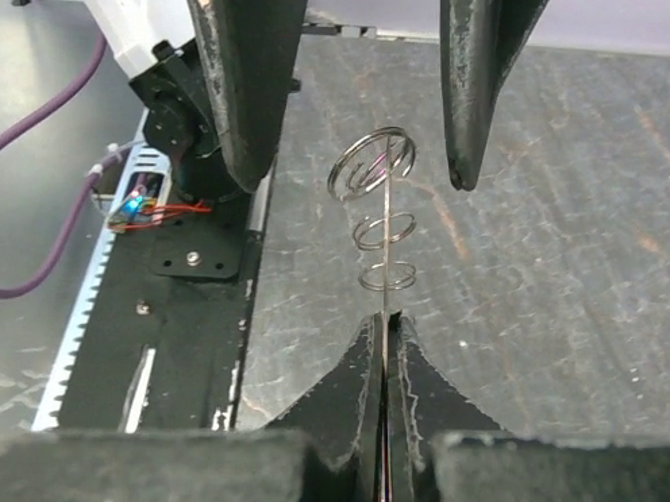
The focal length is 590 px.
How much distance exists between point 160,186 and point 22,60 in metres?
0.229

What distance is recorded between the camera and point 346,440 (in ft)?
0.239

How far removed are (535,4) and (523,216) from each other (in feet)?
1.245

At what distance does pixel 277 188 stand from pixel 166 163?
10.1 centimetres

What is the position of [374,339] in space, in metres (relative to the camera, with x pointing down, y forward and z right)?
(0.019, 0.122, 0.009)

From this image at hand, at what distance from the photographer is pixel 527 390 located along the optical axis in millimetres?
411

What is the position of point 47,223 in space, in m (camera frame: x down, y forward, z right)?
(-0.022, 0.497, -0.230)

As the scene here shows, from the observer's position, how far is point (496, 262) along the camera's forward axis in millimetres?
475

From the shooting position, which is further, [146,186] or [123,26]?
[146,186]

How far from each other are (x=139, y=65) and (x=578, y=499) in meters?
0.408

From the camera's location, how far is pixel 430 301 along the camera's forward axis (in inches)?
17.94

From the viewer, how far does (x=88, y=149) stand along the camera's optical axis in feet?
1.789

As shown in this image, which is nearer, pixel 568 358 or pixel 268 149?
pixel 268 149

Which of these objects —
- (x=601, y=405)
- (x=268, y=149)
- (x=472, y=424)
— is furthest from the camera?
(x=601, y=405)

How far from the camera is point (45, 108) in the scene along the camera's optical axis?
42.0cm

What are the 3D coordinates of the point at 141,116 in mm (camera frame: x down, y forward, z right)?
(-126, 570, -180)

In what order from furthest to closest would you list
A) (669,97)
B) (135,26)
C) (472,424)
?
(669,97), (135,26), (472,424)

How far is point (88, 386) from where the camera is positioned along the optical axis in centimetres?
41.4

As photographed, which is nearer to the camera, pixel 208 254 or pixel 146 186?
pixel 208 254

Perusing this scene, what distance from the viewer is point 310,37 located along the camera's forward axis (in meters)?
0.648

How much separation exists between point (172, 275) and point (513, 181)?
30.8 cm

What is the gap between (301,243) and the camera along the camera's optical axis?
19.24 inches

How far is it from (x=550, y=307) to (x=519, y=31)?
0.348 metres
